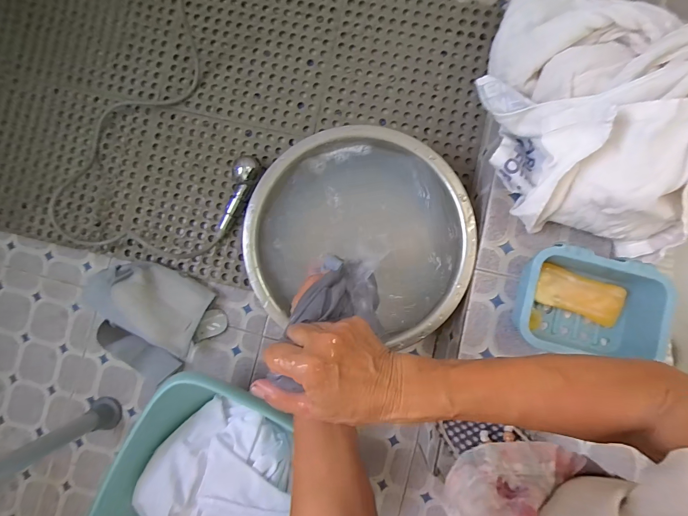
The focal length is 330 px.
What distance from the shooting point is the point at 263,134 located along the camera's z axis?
59.2 centimetres

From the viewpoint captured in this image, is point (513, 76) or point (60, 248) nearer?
point (513, 76)

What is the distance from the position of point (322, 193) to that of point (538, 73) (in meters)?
0.328

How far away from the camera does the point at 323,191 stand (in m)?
0.510

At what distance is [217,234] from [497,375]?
484 millimetres

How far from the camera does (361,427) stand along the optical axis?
552 millimetres

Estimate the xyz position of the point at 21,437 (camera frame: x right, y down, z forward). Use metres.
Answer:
(-0.619, 0.345, 0.632)

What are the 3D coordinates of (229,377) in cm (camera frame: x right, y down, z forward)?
(-19.8, 20.6, 56.9)

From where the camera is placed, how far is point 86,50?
632mm

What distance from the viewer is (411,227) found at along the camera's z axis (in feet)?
1.646

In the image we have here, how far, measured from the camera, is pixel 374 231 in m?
0.508

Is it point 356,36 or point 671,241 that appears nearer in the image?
point 671,241

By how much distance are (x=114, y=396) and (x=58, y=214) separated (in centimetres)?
34.5

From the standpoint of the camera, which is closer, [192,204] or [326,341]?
[326,341]

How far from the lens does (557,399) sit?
0.261 m

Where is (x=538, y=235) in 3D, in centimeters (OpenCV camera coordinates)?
(27.4, -3.1, 46.4)

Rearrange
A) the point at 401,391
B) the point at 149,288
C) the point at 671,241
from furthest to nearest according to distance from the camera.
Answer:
1. the point at 149,288
2. the point at 671,241
3. the point at 401,391

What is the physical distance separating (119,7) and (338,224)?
60.1 centimetres

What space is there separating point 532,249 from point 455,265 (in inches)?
4.19

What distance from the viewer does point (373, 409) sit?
0.898 feet

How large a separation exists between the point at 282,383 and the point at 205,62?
596 millimetres

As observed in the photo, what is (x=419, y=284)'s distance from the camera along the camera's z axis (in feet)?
1.610

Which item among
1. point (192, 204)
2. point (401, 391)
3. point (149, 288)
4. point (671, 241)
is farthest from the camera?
point (192, 204)
